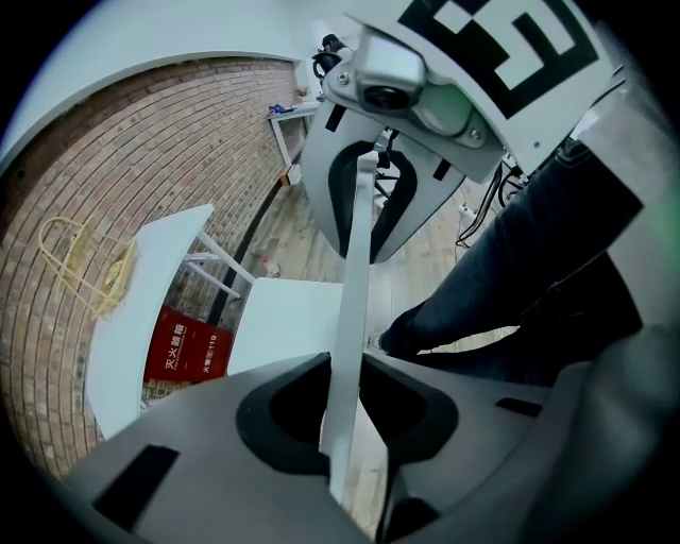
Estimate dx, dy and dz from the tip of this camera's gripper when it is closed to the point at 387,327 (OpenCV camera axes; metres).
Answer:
(0.246, 0.247, 0.772)

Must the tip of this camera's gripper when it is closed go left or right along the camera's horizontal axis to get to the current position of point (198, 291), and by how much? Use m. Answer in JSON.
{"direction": "left", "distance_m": 0.901}

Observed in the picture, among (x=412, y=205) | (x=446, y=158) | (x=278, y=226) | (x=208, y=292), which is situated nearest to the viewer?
(x=446, y=158)

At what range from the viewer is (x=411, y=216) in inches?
4.08

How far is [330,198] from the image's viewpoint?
107 mm

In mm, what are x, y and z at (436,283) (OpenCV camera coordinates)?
(614, 51, 975)

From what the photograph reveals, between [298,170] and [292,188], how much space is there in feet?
1.14

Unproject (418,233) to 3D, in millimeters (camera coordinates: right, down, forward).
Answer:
(591, -334, 1180)

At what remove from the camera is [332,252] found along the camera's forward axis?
1159 mm

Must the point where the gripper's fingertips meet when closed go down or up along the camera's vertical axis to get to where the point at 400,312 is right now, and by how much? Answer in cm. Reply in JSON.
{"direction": "down", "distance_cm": 16.9}

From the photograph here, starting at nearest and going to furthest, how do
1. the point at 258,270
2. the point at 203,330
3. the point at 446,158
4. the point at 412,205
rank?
1. the point at 446,158
2. the point at 412,205
3. the point at 203,330
4. the point at 258,270

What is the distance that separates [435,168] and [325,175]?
6.9 cm

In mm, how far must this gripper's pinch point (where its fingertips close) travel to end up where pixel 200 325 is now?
958

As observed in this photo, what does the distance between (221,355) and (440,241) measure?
1695 mm

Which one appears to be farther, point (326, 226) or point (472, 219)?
point (472, 219)

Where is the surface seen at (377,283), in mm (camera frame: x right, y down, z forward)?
(222, 49, 1013)

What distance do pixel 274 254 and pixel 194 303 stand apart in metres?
0.66

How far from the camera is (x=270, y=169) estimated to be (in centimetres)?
144.1

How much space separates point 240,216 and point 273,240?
0.35 m

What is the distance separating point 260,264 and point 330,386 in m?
1.26

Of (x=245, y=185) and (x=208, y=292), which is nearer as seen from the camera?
(x=208, y=292)

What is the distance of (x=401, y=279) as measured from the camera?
1010 mm

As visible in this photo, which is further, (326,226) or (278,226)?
(278,226)

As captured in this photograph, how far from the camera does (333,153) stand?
85 mm

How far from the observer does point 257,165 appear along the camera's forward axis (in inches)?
48.63

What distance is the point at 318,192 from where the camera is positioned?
106mm

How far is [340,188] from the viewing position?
0.358 feet
